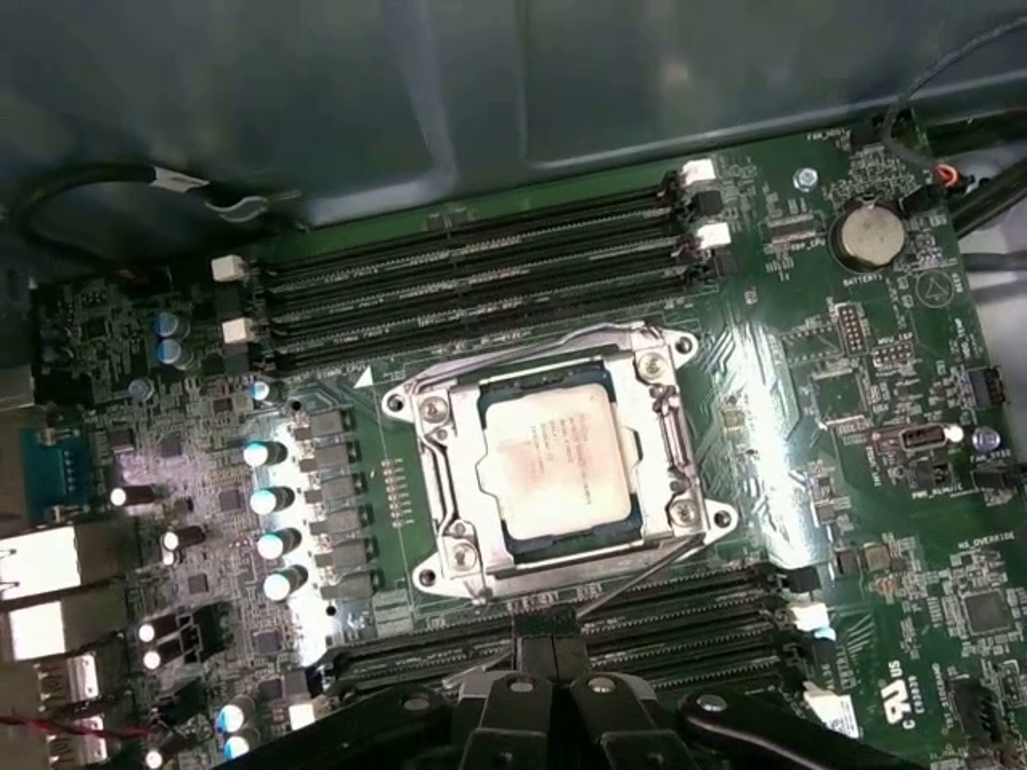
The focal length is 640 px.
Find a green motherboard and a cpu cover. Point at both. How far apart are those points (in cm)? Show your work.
Green motherboard: pixel (835, 387), depth ≈ 20.3 cm
Cpu cover: pixel (666, 457), depth ≈ 19.6 cm
Difference across the image ≈ 6.0 cm
Depth difference = 20.3 − 19.6 = 0.7 cm
Distance = √(difference across the image² + depth difference²) = √(6.0² + 0.7²) = 6.0 cm
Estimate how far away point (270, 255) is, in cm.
21.1
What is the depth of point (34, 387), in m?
0.184
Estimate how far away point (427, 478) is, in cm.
19.9
